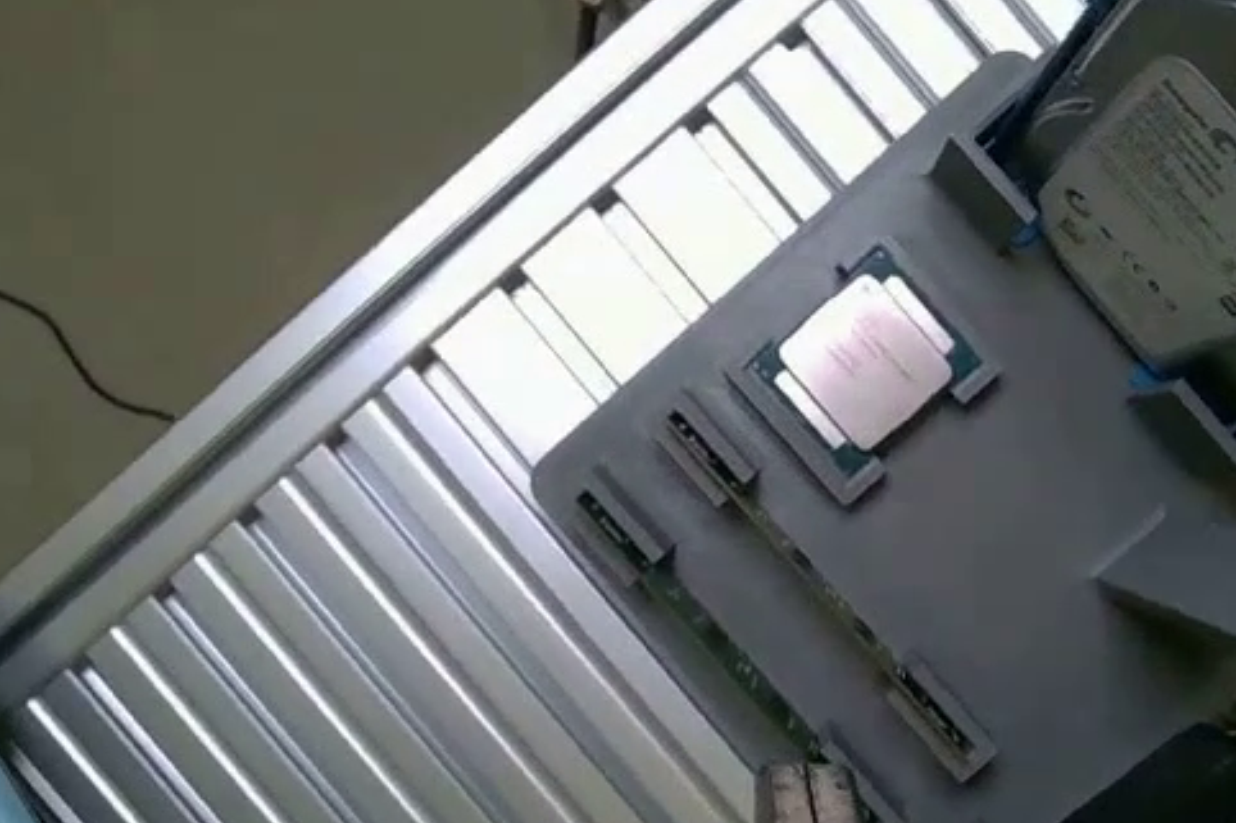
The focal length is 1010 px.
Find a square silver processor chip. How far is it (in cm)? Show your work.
Pixel: (862, 355)
Edge pixels: (819, 404), (924, 310)
Size in pixels = sqrt((924 - 819)^2 + (404 - 310)^2) = 141 px
Actual size: about 4.2 cm
Distance from the camera = focal length * actual size / size in pixels = 1010 * 4.2 / 141 = 30.1 cm
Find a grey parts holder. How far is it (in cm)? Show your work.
Pixel: (891, 611)
Edge pixels: (713, 716), (1133, 363)
Size in pixels = sqrt((1133 - 713)^2 + (716 - 363)^2) = 549 px
Actual size: about 17.4 cm
Distance from the camera = focal length * actual size / size in pixels = 1010 * 17.4 / 549 = 32.0 cm
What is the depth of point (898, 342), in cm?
30.2
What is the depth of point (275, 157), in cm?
121.8
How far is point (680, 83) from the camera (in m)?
0.324
